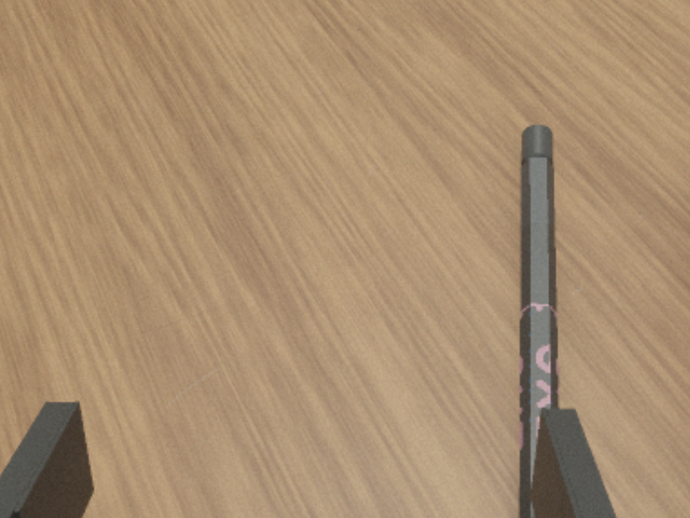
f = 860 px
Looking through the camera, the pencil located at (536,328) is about 0.192 meters away.
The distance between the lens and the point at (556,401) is 0.183 meters.
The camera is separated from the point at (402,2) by 0.278 meters.
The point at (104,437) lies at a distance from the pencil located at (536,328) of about 0.102 meters.
